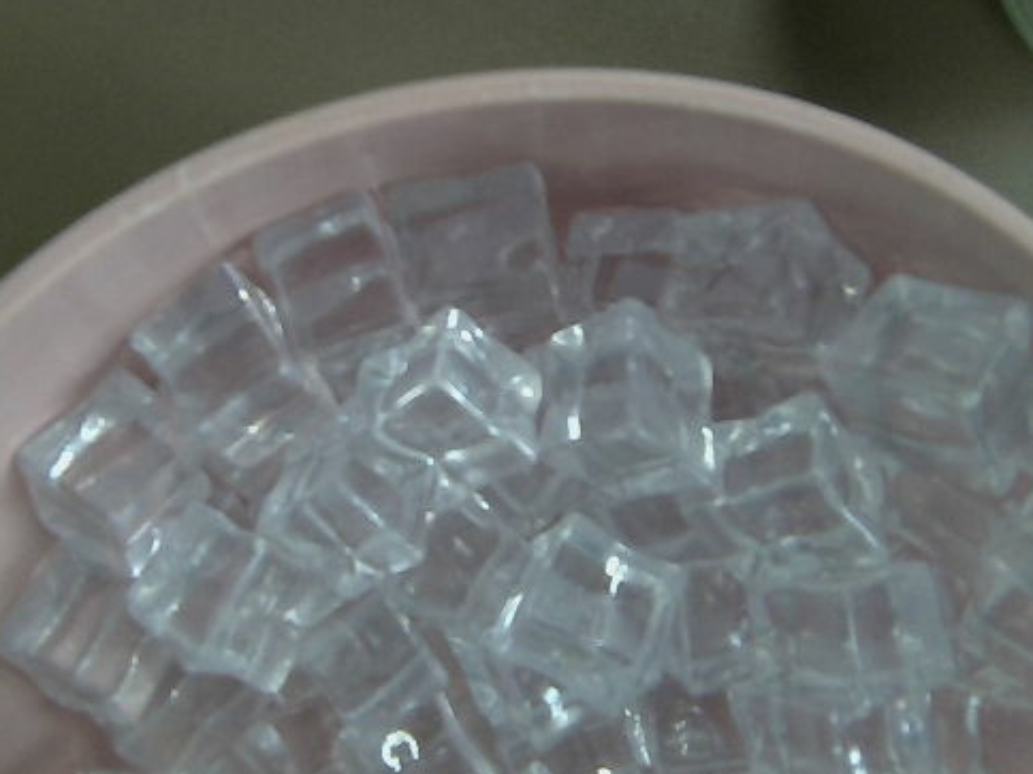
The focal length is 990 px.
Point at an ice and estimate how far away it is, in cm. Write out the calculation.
Location: (327, 256)
Edges: (282, 321), (400, 270)
Apparent size = √((400 − 282)² + (321 − 270)²) = 129 px
Physical size ≈ 2.0 cm
Depth = focal length × physical size / apparent size = 990 × 2.0 / 129 = 15.3 cm
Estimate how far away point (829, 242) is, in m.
0.143
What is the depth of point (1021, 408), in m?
0.139
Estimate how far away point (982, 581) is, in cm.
15.1
